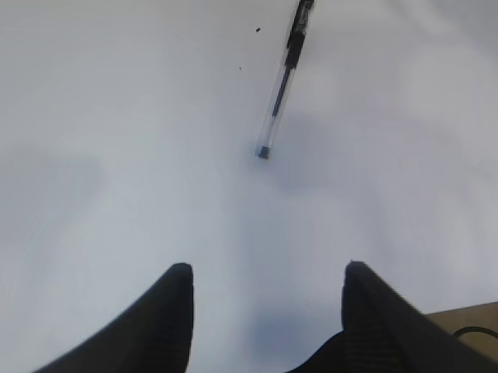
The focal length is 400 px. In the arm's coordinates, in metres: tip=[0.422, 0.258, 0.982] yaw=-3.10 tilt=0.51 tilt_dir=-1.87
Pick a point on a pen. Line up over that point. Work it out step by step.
Pen: pixel (298, 30)
Where the gripper would land: (216, 251)
Offset right in the image ≈ 0.065 m
Offset up in the image ≈ 0.186 m
Image right, in the arm's axes = (cos(yaw), sin(yaw)) = (cos(-3.10), sin(-3.10)) = (-0.999, -0.042)
Image up, in the arm's axes = (-sin(yaw), cos(yaw)) = (0.042, -0.999)
Move = offset right × image right + offset up × image up = 0.065 × (-0.999, -0.042) + 0.186 × (0.042, -0.999) = (-0.057, -0.189) m
Goal = tip + move = (0.422, 0.258) + (-0.057, -0.189) = (0.365, 0.069) m
Length of the move = √((-0.057)² + (-0.189)²) = 0.197 m
Lined up already (within 0.02 m)? 0.197 ≥ 0.02, so no
